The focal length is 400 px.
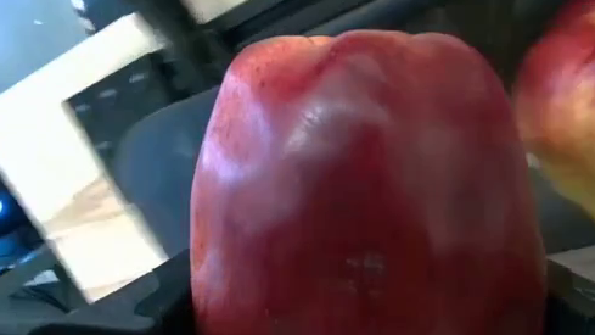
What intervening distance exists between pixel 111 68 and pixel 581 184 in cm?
21.1

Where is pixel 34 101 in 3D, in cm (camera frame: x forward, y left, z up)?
(23.9, 15.7, 3.9)

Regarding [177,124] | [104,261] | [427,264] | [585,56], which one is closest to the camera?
[427,264]

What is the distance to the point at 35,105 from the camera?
0.239m

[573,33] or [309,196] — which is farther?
[573,33]

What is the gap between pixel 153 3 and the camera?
152mm

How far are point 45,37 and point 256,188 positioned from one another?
1524 mm

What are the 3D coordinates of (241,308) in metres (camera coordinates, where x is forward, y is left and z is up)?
(0.062, 0.009, -0.022)

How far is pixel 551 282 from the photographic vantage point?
0.068 meters

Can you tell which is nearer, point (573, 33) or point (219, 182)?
point (219, 182)

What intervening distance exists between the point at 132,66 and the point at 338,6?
0.321ft

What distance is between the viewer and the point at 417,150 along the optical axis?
6.0 centimetres

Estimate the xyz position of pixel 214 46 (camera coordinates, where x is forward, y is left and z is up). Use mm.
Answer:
(165, 34, 50)

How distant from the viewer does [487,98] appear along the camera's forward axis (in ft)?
0.213

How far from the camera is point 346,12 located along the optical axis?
14.7 centimetres

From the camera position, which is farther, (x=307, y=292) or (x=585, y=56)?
(x=585, y=56)

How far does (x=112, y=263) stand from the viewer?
0.275 m

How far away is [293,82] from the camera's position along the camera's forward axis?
65mm

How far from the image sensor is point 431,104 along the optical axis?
62 millimetres

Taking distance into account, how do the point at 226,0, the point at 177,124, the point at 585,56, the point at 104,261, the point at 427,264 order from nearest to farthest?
the point at 427,264 → the point at 585,56 → the point at 177,124 → the point at 226,0 → the point at 104,261

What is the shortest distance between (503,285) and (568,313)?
0.033ft

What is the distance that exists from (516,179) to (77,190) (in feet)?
0.860
